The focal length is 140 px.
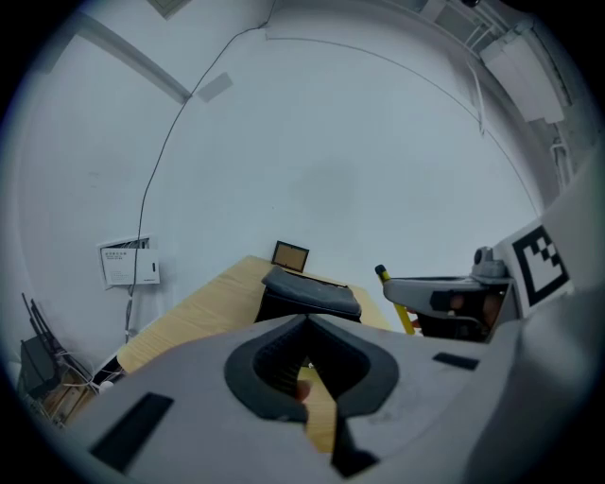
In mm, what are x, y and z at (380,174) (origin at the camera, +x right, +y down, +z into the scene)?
(350, -309, 570)

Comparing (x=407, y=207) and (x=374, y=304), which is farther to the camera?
(x=407, y=207)

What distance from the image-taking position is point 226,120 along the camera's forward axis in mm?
527

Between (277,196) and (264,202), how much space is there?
6.5 centimetres

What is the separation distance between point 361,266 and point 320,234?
0.811 ft

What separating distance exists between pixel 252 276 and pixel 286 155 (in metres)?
0.517

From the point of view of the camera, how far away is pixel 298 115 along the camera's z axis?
52.7 cm

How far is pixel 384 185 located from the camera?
1.899 feet

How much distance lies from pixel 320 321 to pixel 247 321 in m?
0.258

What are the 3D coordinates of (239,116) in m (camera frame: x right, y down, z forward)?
(-0.311, -0.610, 0.525)

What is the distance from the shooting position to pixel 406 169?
561 mm

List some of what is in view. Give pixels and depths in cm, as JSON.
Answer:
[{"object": "knife", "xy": [397, 302], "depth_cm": 13.4}, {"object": "dark box", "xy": [306, 293], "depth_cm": 32.3}]

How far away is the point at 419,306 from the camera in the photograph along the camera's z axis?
112 millimetres

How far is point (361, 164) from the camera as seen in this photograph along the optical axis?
56.4 centimetres

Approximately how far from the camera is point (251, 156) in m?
0.564

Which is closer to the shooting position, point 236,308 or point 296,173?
point 236,308

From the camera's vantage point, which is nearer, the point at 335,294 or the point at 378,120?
the point at 335,294

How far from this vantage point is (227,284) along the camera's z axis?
0.387 metres
